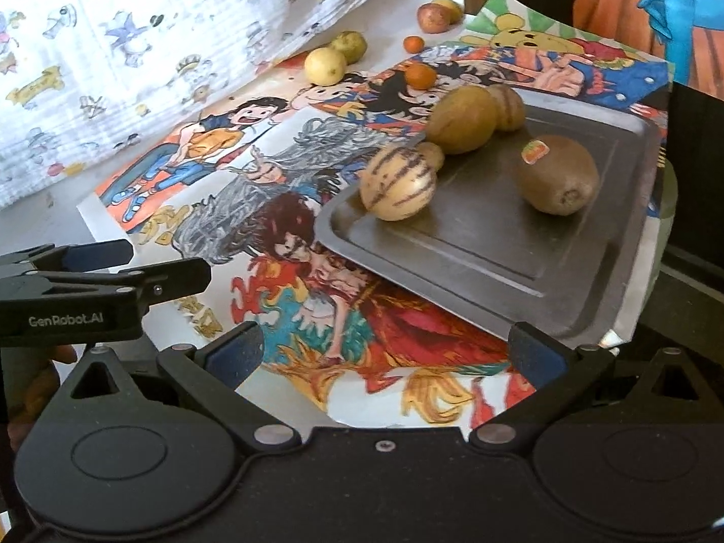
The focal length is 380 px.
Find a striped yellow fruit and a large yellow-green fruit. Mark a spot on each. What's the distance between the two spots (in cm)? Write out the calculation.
Striped yellow fruit: at (396, 185), depth ~ 23.9 cm
Large yellow-green fruit: at (464, 118), depth ~ 29.3 cm
Difference in the image plane ~ 8.4 cm
Depth difference = 29.3 - 23.9 = 5.4 cm
Total distance = sqrt(difference in the image plane**2 + depth difference**2) = sqrt(8.4**2 + 5.4**2) = 10.0 cm
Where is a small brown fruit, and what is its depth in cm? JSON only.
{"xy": [509, 100], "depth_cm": 32.3}
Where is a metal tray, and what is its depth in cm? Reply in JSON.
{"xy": [481, 253], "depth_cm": 23.6}
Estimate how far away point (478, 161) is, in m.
0.310
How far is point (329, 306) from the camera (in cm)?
22.5
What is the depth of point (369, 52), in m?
0.581
